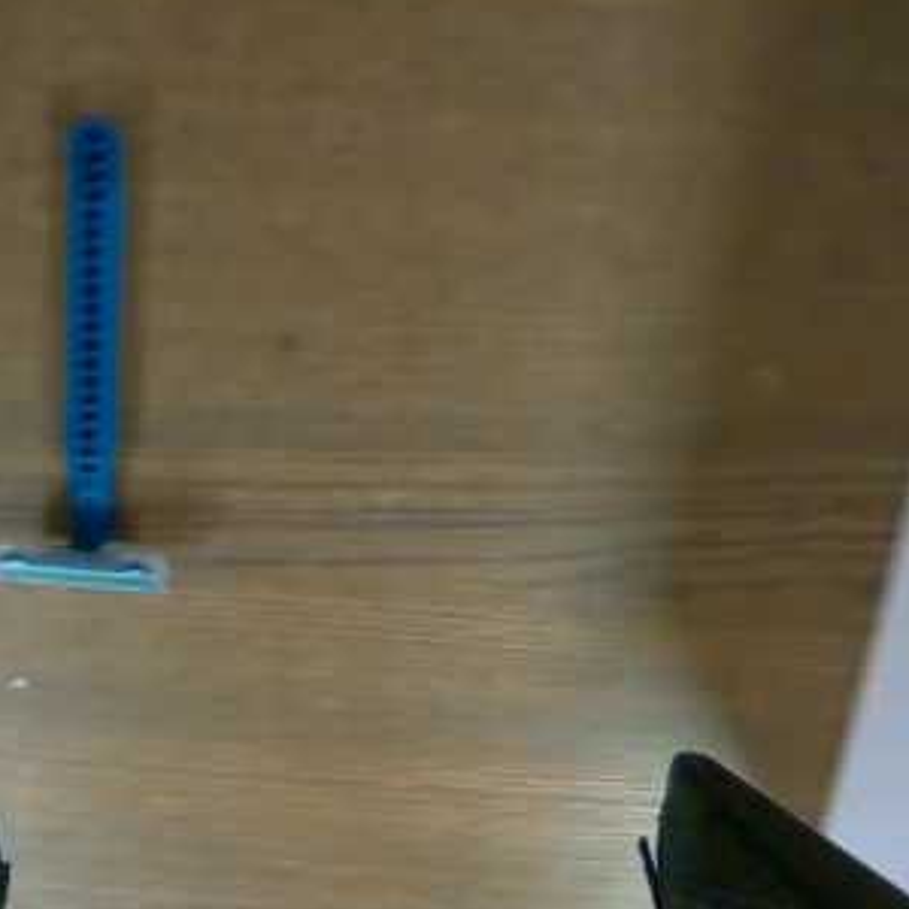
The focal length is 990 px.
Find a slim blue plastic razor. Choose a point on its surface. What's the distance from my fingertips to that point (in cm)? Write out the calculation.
Where the fingertips would meet: at (325, 810), depth ≈ 9.5 cm
Slim blue plastic razor: at (80, 565), depth ≈ 25.6 cm
Ahead = object depth - fingertip depth = 25.6 - 9.5 = 16.1 cm
Right of the fingertips ≈ -6.5 cm
Down from the fingertips ≈ -0.7 cm
Straight-line distance = √(ahead² + right² + down²) = √(16.1² + (-6.5)² + (-0.7)²) = 17.4 cm
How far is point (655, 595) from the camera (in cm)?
26.0
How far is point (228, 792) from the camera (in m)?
0.27
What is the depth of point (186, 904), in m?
0.28
